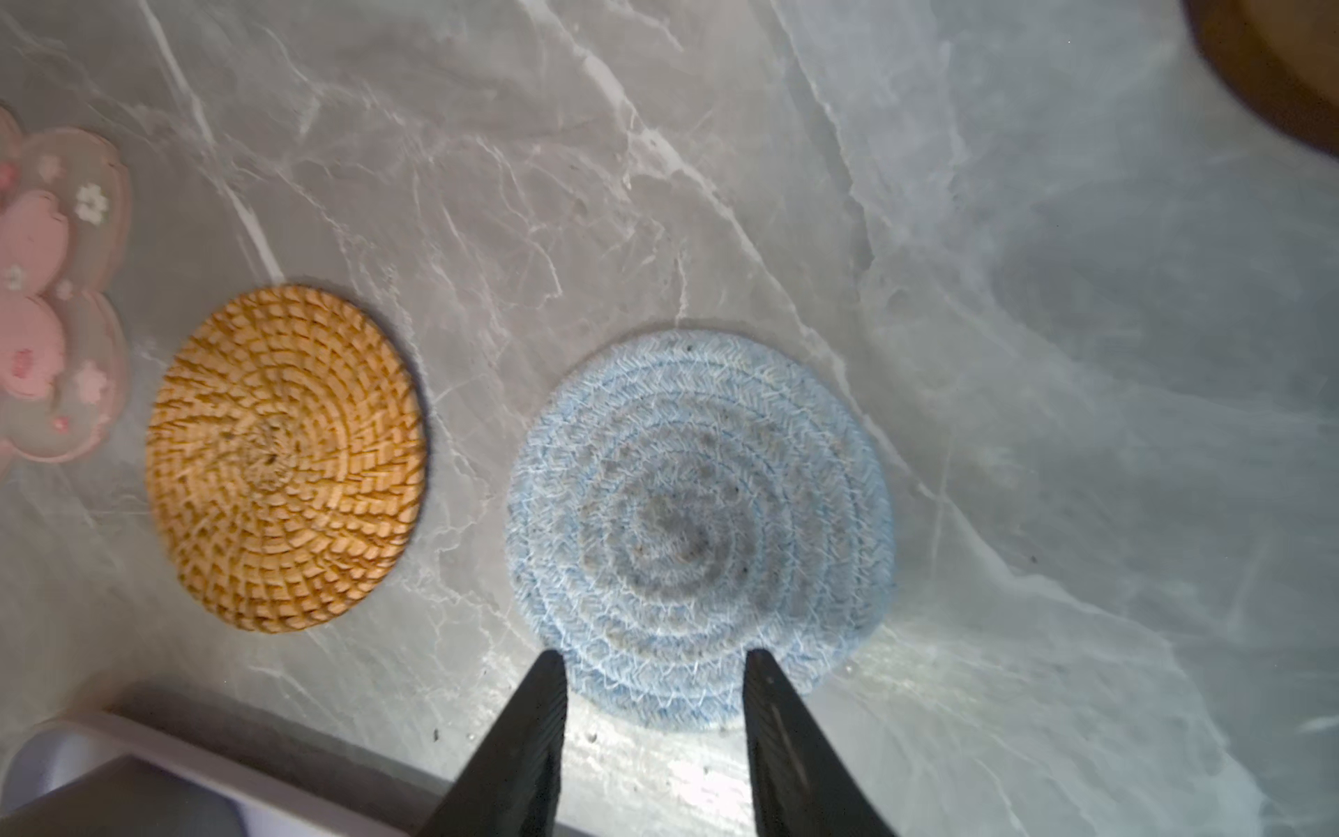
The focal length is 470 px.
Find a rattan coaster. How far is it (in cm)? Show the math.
Position in the image: (286, 434)
Edges: (260, 290), (308, 626)
Size in pixels = √((308 − 260)² + (626 − 290)²) = 339 px
Actual size ≈ 10.7 cm
Depth = focal length × actual size / size in pixels = 470 × 10.7 / 339 = 14.8 cm
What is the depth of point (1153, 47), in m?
0.120
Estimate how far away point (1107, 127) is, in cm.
12.1
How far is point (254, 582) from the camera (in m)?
0.158
